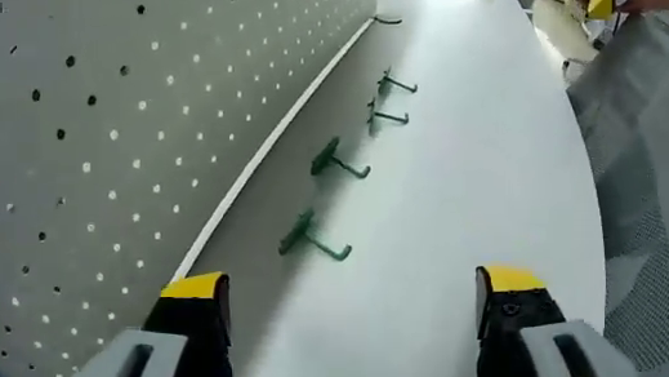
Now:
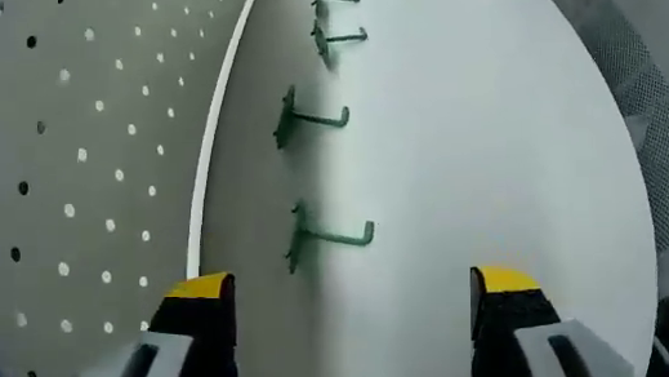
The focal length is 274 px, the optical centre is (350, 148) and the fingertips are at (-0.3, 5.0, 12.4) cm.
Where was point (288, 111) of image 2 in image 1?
[328, 152]
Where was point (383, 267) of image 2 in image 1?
[345, 281]
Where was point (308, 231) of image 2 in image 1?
[304, 233]
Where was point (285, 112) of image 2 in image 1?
[325, 152]
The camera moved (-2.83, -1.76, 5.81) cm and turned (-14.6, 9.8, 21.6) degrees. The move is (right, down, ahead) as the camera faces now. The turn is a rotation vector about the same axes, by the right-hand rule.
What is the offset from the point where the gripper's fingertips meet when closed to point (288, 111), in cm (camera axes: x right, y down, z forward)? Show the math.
Same point in image 1: (328, 152)
Lens distortion: too large to triangulate
Estimated depth ≈ 18.0 cm
Right of the camera = (x − centre x) × depth / focal length = (288 − 350) × 18.0 / 274 = -4.1 cm
Down from the camera = (y − centre y) × depth / focal length = (111 − 148) × 18.0 / 274 = -2.4 cm
Offset = (right, down, depth) − fingertips = (-4.1, -2.4, 18.0) − (-0.3, 5.0, 12.4) = (-3.8, -7.4, 5.6) cm
If I closed now, would that point be between the fingertips? no
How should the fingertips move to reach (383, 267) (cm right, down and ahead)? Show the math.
Same point in image 1: (345, 281)
Lens distortion: small
Without the rotation = (345, 281) rotated by (14.6, -9.8, -21.6) degrees = (334, 206)
Disparity in y = 206 − 267 = -61 px
Pixels from centre = 206 − 148 = 58 px
Depth = (focal length × move down − pixels from centre × move ahead) / disparity = (274 × (-1.76) − 58 × 5.81) / (-61) = (-482.24 − 336.98) / (-61) = -819.22 / (-61) = 13.4 cm
Right of the camera ≈ 1.7 cm
Down from the camera ≈ 6.3 cm
Offset = (right, down, depth) − fingertips = (1.7, 6.3, 13.4) − (-0.3, 5.0, 12.4) = (2.0, 1.3, 1.0) cm
If I closed now, would that point be between the fingertips? maybe
